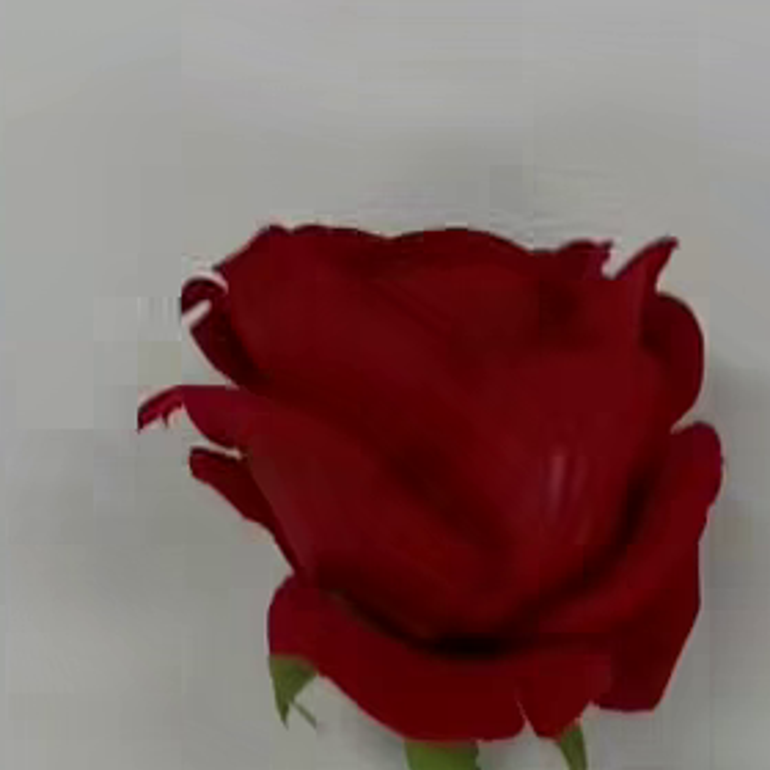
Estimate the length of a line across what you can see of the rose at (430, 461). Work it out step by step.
Physical size ≈ 6.6 cm
Edge pixels: (426, 740), (435, 232)
Size in pixels = √((435 - 426)² + (740 - 232)²) = 508 px
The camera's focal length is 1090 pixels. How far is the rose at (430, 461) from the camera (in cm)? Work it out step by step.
Distance = focal length × physical size / size in pixels = 1090 × 6.6 / 508 = 14.2 cm
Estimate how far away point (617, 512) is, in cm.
14.9
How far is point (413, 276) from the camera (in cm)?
13.4
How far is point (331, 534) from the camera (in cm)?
14.0
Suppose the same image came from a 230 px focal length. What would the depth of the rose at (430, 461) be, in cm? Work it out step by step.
Distance = focal length × physical size / size in pixels = 230 × 6.6 / 508 = 3.0 cm
